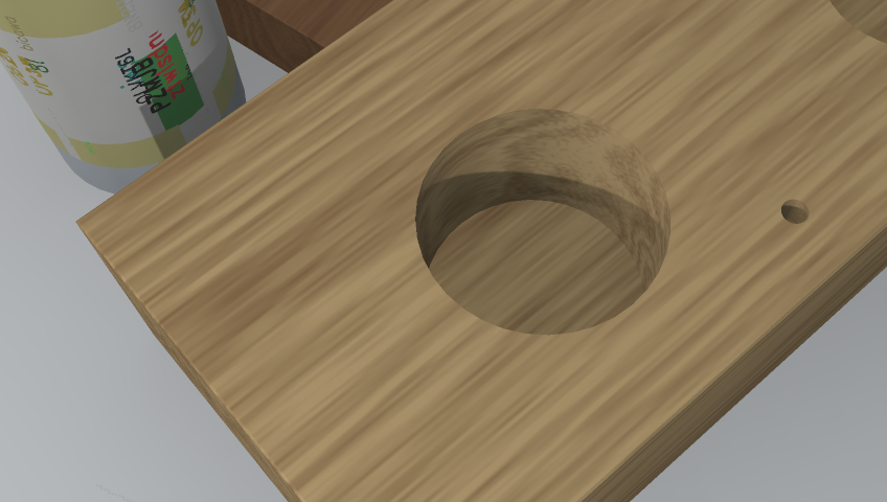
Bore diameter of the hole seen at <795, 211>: 5mm
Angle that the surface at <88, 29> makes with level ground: 90°
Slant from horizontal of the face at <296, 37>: 89°
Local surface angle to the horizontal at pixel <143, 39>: 90°
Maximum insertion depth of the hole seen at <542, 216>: 39mm
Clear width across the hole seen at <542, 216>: 50mm
